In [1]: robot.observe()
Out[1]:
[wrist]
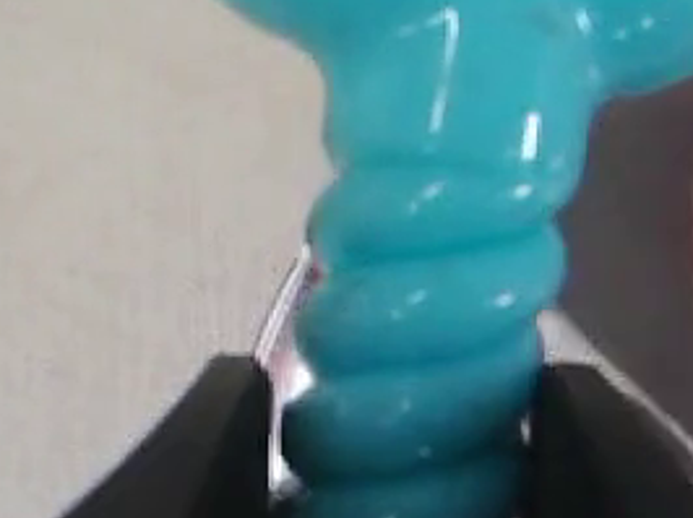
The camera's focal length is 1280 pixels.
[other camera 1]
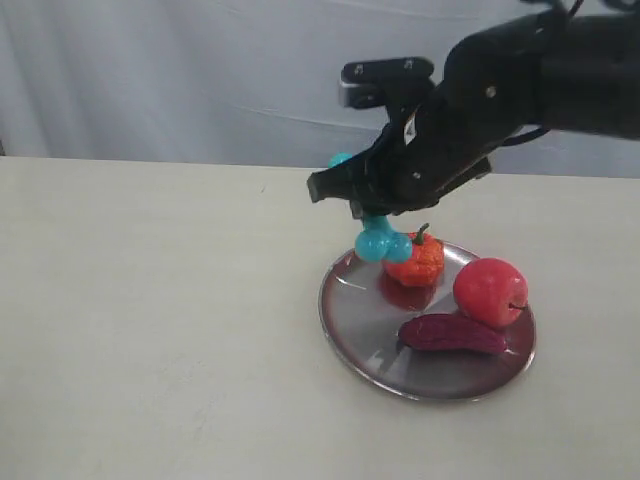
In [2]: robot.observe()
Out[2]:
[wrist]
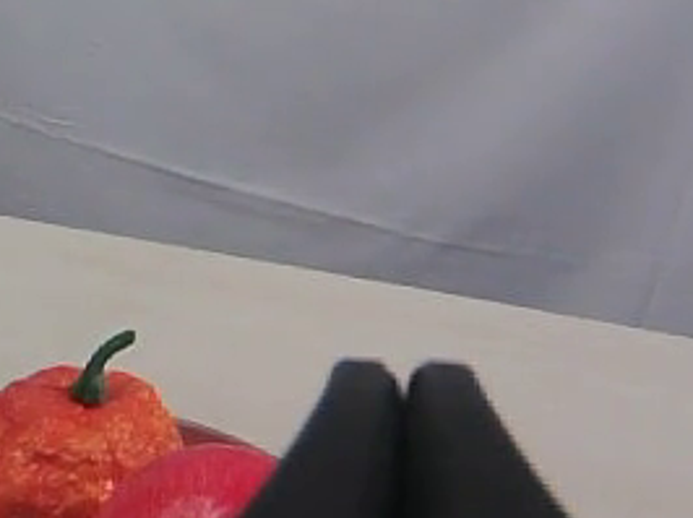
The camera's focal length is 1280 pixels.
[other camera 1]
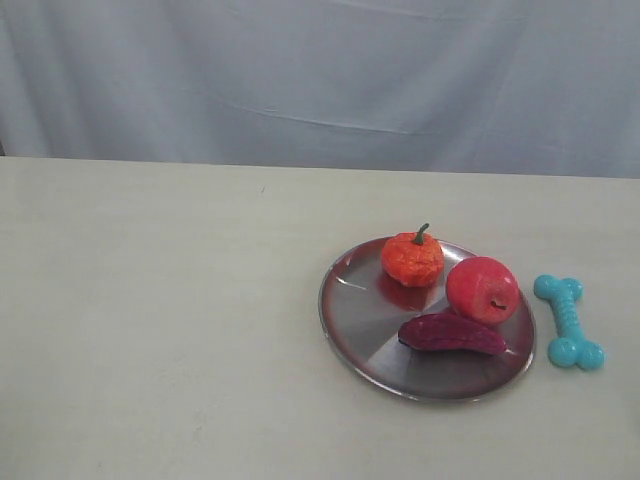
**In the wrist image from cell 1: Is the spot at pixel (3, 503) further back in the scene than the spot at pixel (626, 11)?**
yes

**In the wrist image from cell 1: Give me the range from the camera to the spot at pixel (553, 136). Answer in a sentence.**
That's 111 millimetres.

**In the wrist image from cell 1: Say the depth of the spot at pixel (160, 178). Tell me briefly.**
Somewhere near 310 millimetres.

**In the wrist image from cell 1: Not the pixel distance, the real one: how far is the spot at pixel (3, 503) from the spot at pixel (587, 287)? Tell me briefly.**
141 millimetres

